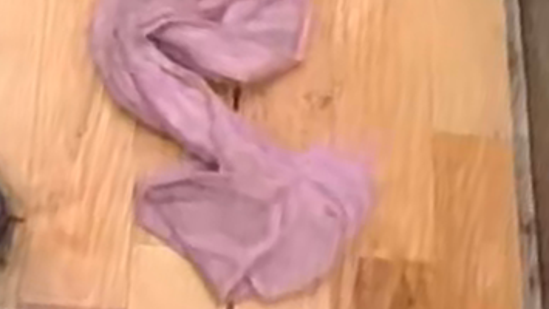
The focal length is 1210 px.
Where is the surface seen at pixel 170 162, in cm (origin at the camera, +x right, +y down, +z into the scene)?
(-7.5, 0.6, 88.0)

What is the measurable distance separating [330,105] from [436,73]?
0.09 m

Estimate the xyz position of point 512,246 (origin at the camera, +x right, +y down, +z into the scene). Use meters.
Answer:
(0.169, 0.065, 0.896)

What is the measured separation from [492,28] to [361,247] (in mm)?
211

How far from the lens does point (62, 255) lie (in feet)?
2.75

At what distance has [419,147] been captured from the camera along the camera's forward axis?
0.92 meters

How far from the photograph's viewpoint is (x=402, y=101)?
0.93 m

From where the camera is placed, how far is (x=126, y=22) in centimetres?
86.2

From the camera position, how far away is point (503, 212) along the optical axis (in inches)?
35.59

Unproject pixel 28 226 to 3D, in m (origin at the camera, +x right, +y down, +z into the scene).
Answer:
(-0.172, 0.051, 0.840)

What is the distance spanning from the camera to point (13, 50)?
2.947ft

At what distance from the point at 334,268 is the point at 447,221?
94 millimetres

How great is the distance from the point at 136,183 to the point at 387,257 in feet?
0.61

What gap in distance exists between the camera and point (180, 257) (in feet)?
2.79

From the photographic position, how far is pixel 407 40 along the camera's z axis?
950mm

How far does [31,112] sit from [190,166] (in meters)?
0.13

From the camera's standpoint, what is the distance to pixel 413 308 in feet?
2.84

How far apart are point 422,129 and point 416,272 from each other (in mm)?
113
